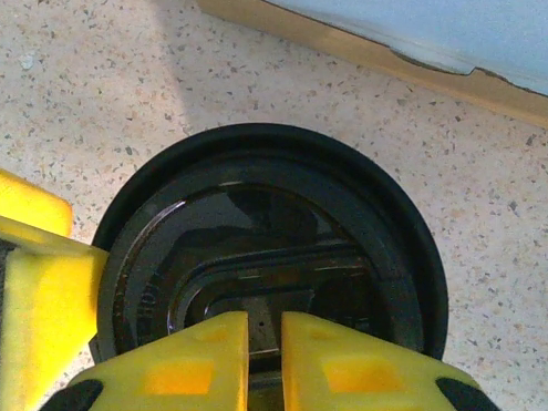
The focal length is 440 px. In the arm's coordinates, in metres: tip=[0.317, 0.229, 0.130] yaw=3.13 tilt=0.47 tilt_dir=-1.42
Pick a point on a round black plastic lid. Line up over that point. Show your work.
Round black plastic lid: pixel (269, 224)
Where the gripper would land: (266, 333)
Offset right in the picture ≈ 0.001 m
Offset up in the picture ≈ 0.023 m
Picture right, in the arm's axes = (cos(yaw), sin(yaw)) = (cos(3.13), sin(3.13)) = (-1.000, 0.012)
Picture up, in the arm's axes = (-sin(yaw), cos(yaw)) = (-0.012, -1.000)
Move = offset right × picture right + offset up × picture up = 0.001 × (-1.000, 0.012) + 0.023 × (-0.012, -1.000) = (-0.001, -0.023) m
Goal = tip + move = (0.317, 0.229) + (-0.001, -0.023) = (0.316, 0.206) m
Distance to move = √((-0.001)² + (-0.023)²) = 0.023 m
Already lined up (within 0.02 m)? 0.023 ≥ 0.02, so no
